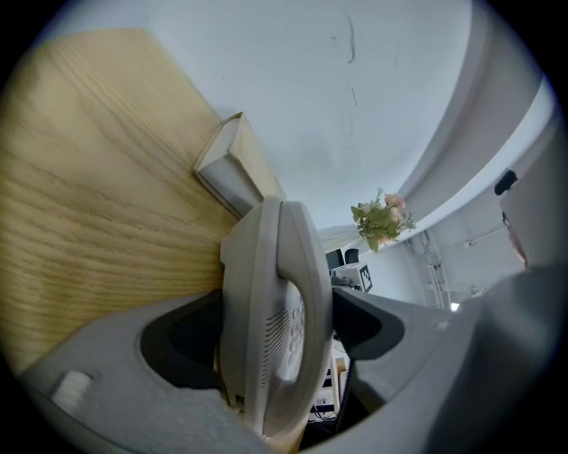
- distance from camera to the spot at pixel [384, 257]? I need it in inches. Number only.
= 101.7
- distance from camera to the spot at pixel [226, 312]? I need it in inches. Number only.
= 2.9
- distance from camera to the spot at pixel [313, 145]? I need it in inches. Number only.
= 10.9
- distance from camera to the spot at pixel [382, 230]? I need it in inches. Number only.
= 12.2
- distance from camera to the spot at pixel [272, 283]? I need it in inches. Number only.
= 2.8
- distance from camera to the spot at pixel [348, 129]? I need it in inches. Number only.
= 9.7
